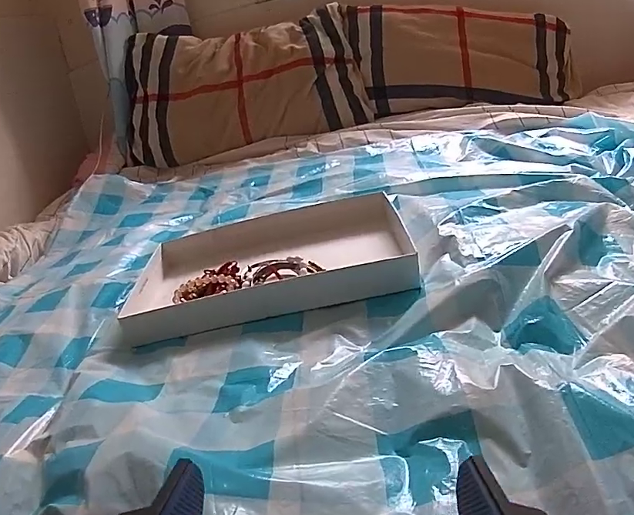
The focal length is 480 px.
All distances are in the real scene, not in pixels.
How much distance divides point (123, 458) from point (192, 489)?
0.161 meters

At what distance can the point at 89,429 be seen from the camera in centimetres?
28.0

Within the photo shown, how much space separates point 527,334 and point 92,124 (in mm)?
1507

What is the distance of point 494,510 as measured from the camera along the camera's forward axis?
82 mm

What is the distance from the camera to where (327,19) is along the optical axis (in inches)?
45.54

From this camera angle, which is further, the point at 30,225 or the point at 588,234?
the point at 30,225

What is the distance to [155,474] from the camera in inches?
8.54

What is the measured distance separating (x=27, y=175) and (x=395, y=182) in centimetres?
102.7

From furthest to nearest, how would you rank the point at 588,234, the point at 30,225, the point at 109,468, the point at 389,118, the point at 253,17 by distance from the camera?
the point at 253,17 → the point at 389,118 → the point at 30,225 → the point at 588,234 → the point at 109,468

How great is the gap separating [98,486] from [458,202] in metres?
0.473

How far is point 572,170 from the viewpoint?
1.934 feet

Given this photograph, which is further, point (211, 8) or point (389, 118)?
point (211, 8)

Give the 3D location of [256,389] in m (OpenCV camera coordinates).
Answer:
(-0.044, 0.095, 0.334)

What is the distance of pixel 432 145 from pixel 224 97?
1.792 feet

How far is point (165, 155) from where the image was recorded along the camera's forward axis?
1.207m

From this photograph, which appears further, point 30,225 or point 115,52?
point 115,52

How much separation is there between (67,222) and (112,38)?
568mm

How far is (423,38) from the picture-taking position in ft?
3.632

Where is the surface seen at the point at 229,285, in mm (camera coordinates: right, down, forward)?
(-86, 26, 462)

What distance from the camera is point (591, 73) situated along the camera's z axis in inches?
45.05

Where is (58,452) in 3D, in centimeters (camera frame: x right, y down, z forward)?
(-17.8, 12.3, 26.7)

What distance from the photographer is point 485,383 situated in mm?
258

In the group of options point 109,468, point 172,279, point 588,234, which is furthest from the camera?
point 172,279
